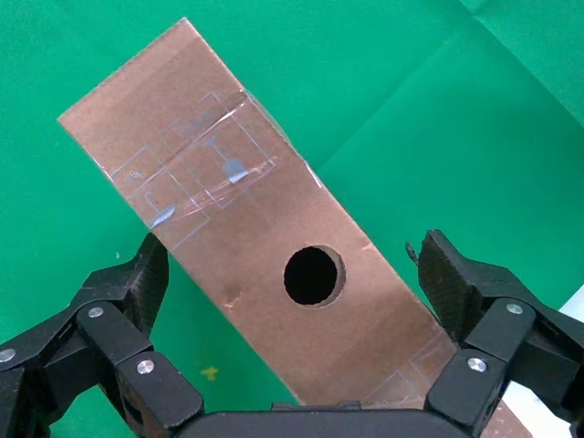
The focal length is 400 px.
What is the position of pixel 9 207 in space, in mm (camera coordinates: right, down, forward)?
(-239, -10, 320)

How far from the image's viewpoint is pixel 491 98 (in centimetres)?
38.5

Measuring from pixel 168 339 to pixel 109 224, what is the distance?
0.379 ft

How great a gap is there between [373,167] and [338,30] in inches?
4.92

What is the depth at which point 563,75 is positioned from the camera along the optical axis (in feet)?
1.297

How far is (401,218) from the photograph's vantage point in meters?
0.378

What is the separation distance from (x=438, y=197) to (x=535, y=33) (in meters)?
0.179

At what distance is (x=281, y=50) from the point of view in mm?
348

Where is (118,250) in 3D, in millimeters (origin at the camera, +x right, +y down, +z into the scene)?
(-152, 28, 337)

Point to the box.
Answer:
[245,210]

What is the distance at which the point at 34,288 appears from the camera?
1.075 ft

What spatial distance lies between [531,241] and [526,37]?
19.3 cm

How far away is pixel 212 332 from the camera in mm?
359

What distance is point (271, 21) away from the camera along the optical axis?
1.130 ft

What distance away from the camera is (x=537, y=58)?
1.280ft
